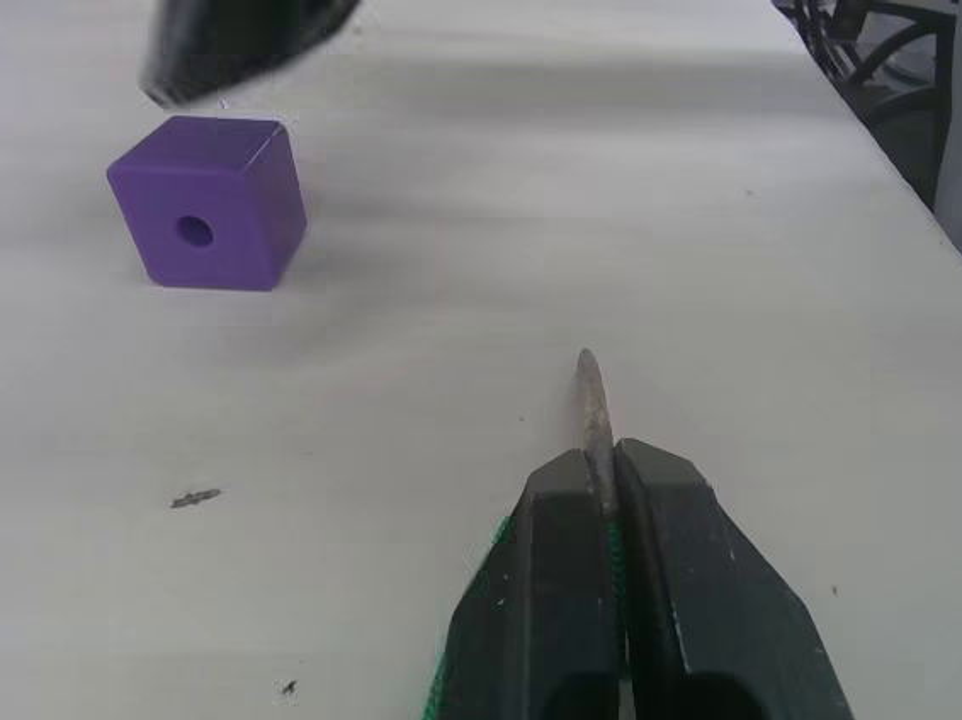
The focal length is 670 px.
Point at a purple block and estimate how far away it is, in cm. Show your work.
Position in the image: (206, 191)
Edges: (119, 203), (301, 203)
Apparent size = 301 - 119 = 182 px
True size ≈ 3.9 cm
Depth = focal length · true size / apparent size = 670 · 3.9 / 182 = 14.4 cm
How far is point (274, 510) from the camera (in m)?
0.11
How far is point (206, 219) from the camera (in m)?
0.14
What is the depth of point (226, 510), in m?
0.11
